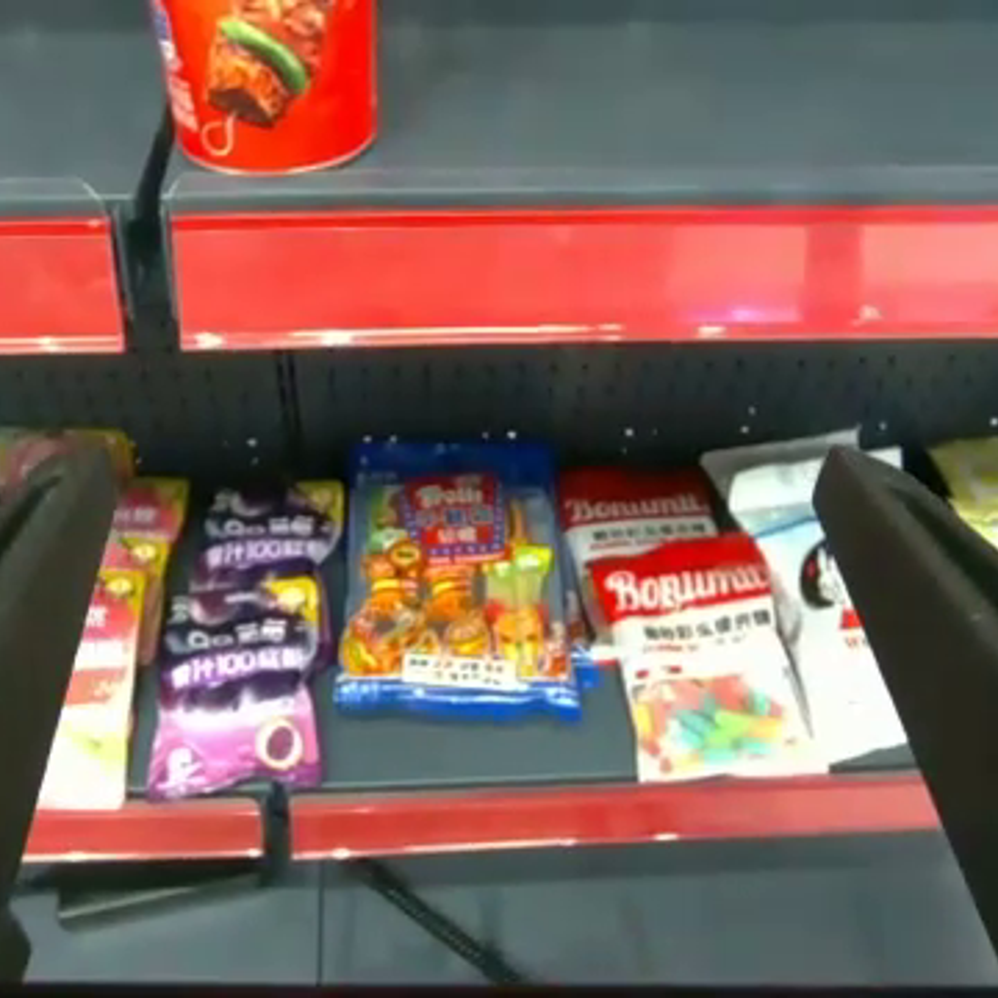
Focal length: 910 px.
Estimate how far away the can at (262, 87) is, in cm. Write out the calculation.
Physical span ≈ 6.2 cm
Edges: (167, 87), (375, 87)
Apparent span = 375 - 167 = 208 px
Distance from the camera = focal length × physical span / apparent span = 910 × 6.2 / 208 = 27.1 cm
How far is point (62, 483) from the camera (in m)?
0.112
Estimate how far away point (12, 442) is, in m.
0.713
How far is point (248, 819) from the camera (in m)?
0.563
